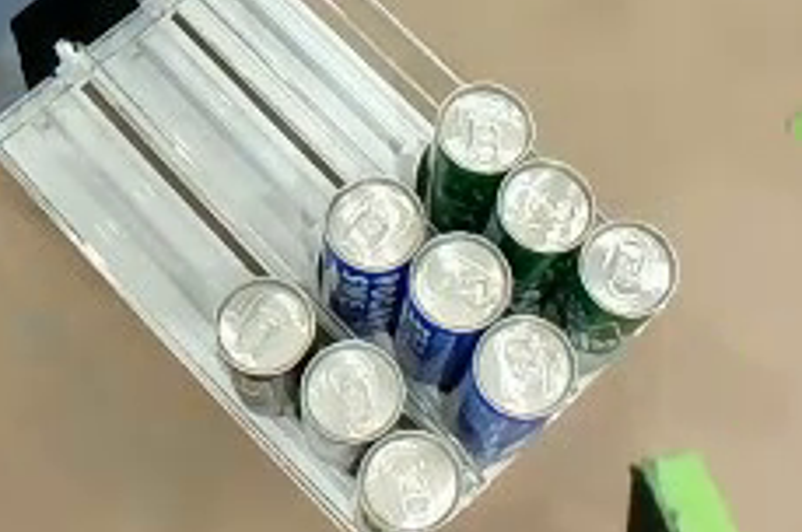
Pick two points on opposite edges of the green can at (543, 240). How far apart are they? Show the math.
Actual size: about 4.7 cm
Opposite edges: (494, 213), (574, 257)
Apparent size = sqrt((574 - 494)^2 + (257 - 213)^2) = 91 px
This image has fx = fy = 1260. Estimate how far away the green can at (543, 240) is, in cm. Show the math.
Depth = focal length * actual size / apparent size = 1260 * 4.7 / 91 = 65.1 cm
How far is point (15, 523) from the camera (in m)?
0.699
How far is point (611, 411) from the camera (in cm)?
72.8
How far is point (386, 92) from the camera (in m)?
0.811
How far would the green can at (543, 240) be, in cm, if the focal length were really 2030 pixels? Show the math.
Depth = focal length * actual size / apparent size = 2030 * 4.7 / 91 = 104.8 cm
